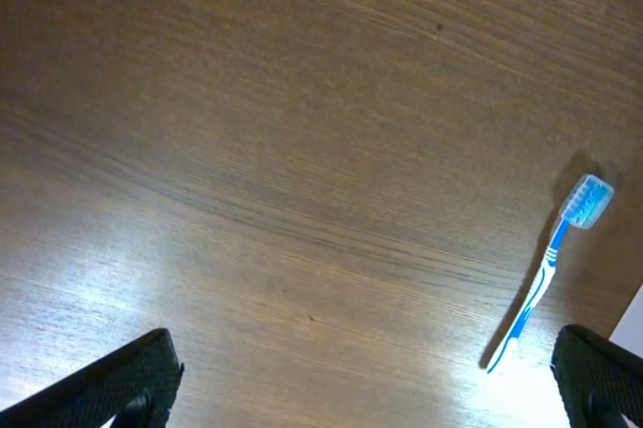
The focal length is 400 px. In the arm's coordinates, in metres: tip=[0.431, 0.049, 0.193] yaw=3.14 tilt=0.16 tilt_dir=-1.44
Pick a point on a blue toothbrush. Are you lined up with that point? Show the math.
Blue toothbrush: at (591, 196)
Going straight down, the gripper lands at: (375, 173)
Error right in the image ≈ 0.151 m
Error up in the image ≈ -0.012 m
Image right, in the arm's axes = (cos(yaw), sin(yaw)) = (cos(3.14), sin(3.14)) = (-1.000, 0.002)
Image up, in the arm's axes = (-sin(yaw), cos(yaw)) = (-0.002, -1.000)
Move = error right × image right + error up × image up = 0.151 × (-1.000, 0.002) + (-0.012) × (-0.002, -1.000) = (-0.151, 0.012) m
Target = tip + move = (0.431, 0.049) + (-0.151, 0.012) = (0.280, 0.061) m
Distance to move = √((-0.151)² + 0.012²) = 0.151 m
Lined up (within 0.02 m)? 0.151 ≥ 0.02, so no
